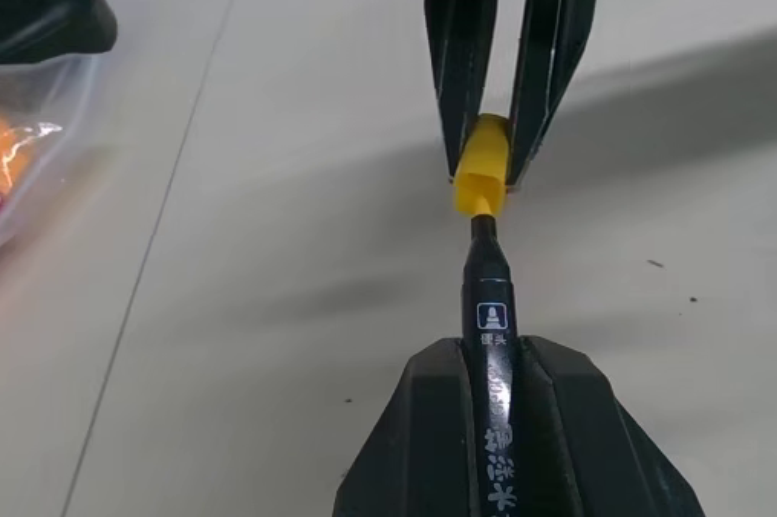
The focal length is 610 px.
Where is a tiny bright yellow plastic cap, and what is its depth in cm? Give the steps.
Pixel: (481, 175)
Opposite edges: (459, 163), (506, 167)
Apparent span = sqrt((506 - 459)**2 + (167 - 163)**2) = 47 px
True span ~ 1.0 cm
Depth = focal length * true span / apparent span = 610 * 1.0 / 47 = 13.0 cm
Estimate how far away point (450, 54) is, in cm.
13.5
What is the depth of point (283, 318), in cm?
23.5
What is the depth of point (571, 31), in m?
0.133
